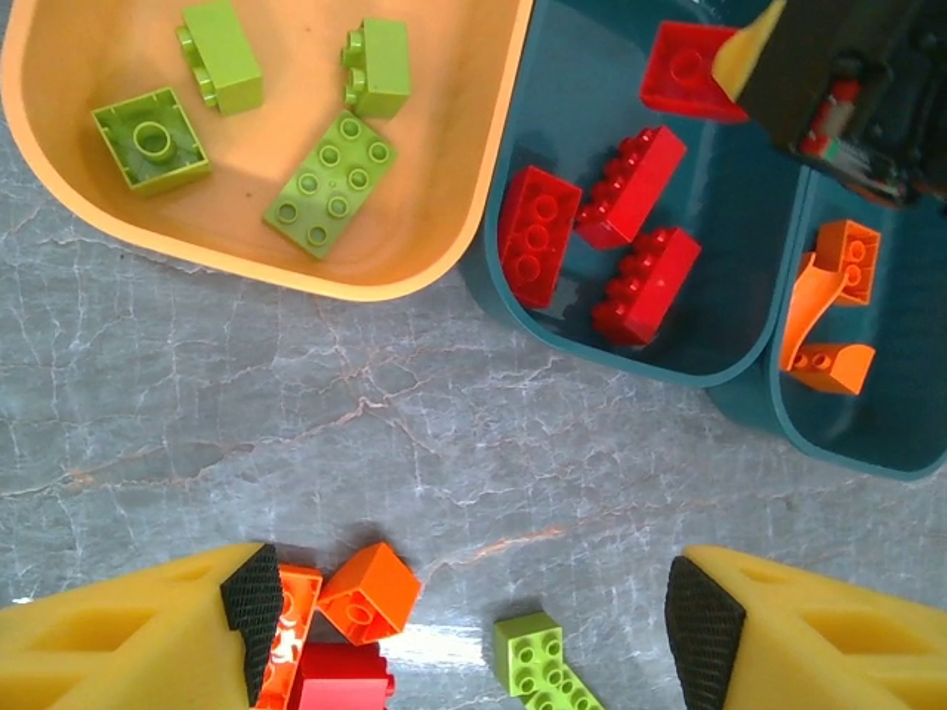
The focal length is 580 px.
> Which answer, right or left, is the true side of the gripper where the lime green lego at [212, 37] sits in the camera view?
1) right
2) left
2) left
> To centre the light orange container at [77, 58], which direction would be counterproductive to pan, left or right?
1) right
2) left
1) right
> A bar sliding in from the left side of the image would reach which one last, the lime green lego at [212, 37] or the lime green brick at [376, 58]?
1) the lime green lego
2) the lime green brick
2) the lime green brick
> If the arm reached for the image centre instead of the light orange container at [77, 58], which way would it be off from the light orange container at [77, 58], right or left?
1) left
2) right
2) right
